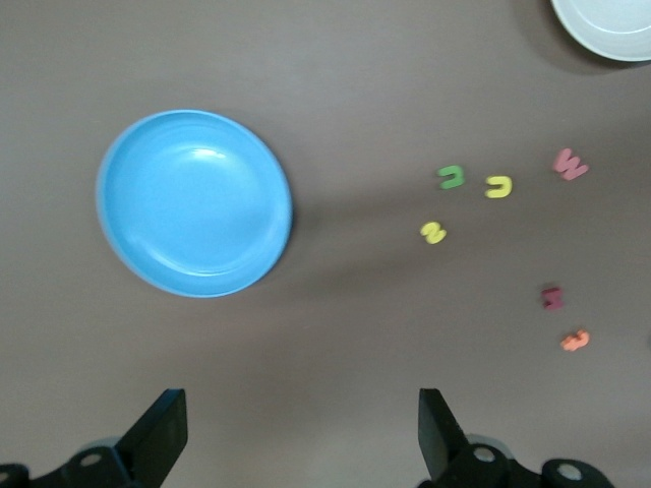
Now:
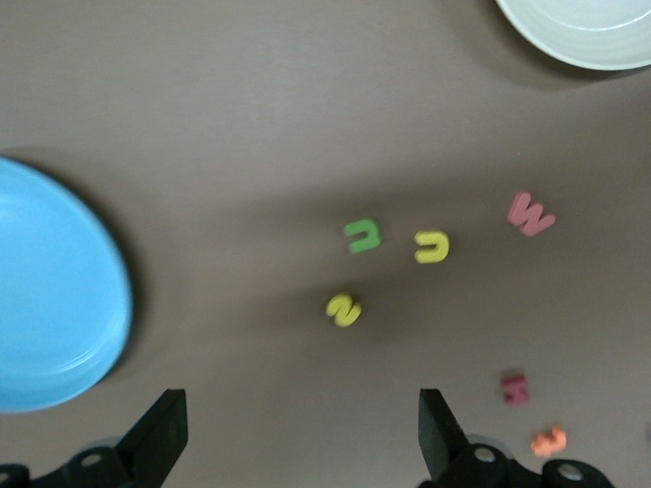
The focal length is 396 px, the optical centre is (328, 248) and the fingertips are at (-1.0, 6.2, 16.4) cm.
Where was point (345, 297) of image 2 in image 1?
[435, 222]
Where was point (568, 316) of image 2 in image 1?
[594, 242]
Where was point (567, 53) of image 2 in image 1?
[601, 48]
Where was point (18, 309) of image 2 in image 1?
[197, 226]
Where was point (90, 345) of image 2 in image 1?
[248, 255]
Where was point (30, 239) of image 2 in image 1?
[217, 174]
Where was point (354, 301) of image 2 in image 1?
[441, 225]
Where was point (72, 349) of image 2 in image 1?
[231, 258]
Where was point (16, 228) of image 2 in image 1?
[210, 166]
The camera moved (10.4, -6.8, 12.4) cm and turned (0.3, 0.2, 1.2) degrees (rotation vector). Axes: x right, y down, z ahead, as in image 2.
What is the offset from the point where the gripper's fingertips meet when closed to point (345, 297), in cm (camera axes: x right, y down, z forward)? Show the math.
In image 1: (435, 222)
Lens distortion: small
Without the rotation = (435, 222) rotated by (-0.3, -0.2, -1.2) degrees = (433, 222)
Disparity in x = 433 - 345 = 88 px
Pixels from centre = 433 - 328 = 105 px
Depth = (focal length · move right - pixels from centre · move ahead) / disparity = (396 · 10.4 - 105 · 12.4) / 88 = (4118.4 - 1302) / 88 = 2816.4 / 88 = 32.0 cm
Right of the camera = (x - centre x) · depth / focal length = (345 - 328) · 32.0 / 396 = 1.4 cm
Down from the camera = (y - centre y) · depth / focal length = (297 - 248) · 32.0 / 396 = 4.0 cm
Offset = (right, down, depth) - fingertips = (1.4, 4.0, 32.0) - (-1.0, 6.2, 16.4) = (2.4, -2.2, 15.6) cm
Would closing now pinch that exact spot? no
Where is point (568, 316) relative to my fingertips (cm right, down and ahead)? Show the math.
In image 1: (594, 242)
Lens distortion: small
Without the rotation = (594, 242) rotated by (-0.3, -0.2, -1.2) degrees = (592, 239)
Disparity in y = 239 - 316 = -77 px
Pixels from centre = 239 - 248 = -9 px
Depth = (focal length · move down - pixels from centre · move ahead) / disparity = (396 · (-6.8) - (-9) · 12.4) / (-77) = (-2692.8 - (-111.6)) / (-77) = -2581.2 / (-77) = 33.5 cm
Right of the camera ≈ 20.5 cm
Down from the camera ≈ 5.8 cm
Offset = (right, down, depth) - fingertips = (20.5, 5.8, 33.5) - (-1.0, 6.2, 16.4) = (21.5, -0.4, 17.1) cm
Would closing now pinch that exact spot? no
